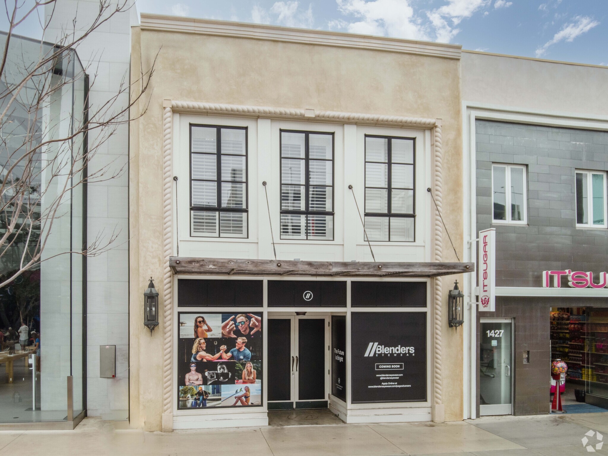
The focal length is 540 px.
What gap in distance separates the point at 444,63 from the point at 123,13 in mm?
7272

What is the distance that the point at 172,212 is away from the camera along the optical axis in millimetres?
10641

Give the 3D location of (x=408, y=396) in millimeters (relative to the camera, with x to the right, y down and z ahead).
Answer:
(2225, 3589, 11391)

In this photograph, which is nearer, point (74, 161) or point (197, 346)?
point (74, 161)

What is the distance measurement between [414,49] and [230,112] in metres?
4.34

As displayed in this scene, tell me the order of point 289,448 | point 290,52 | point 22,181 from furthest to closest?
point 290,52, point 289,448, point 22,181

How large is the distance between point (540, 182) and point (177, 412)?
31.0 feet

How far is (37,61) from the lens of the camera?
10.4m

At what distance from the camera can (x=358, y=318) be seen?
11.4 m

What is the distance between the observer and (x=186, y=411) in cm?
1035

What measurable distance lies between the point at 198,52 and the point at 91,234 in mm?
4459

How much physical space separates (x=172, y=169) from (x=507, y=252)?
7.57 metres

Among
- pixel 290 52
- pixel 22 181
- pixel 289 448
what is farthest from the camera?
pixel 290 52

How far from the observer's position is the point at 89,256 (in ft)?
33.7

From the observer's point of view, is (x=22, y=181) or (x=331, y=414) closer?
(x=22, y=181)

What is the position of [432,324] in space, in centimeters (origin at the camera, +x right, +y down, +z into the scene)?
(279, 210, 1163)

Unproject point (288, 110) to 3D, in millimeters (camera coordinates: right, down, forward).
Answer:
(-316, -2424, 11086)

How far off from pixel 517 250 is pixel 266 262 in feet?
20.2

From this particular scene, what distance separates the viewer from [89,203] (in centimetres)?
1148

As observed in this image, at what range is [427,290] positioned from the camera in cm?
1170

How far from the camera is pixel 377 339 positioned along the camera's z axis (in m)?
11.4

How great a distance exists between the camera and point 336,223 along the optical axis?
1137cm
